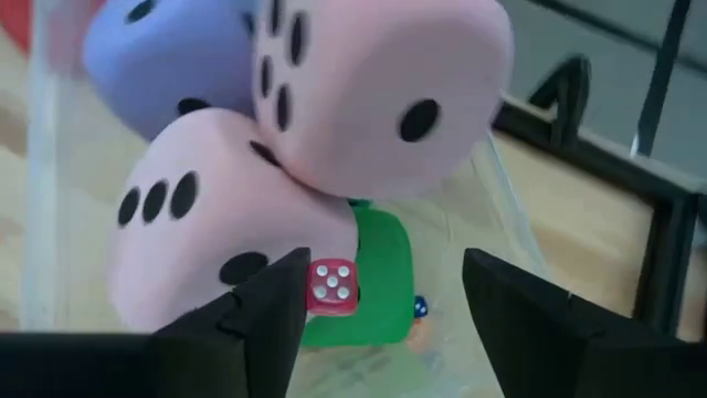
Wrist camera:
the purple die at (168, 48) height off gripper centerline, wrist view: 6.3 cm up.
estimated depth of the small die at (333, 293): 9.6 cm.
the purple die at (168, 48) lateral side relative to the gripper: Left.
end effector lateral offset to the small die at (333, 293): 1.6 cm left.
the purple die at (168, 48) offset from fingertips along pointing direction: 7.2 cm.
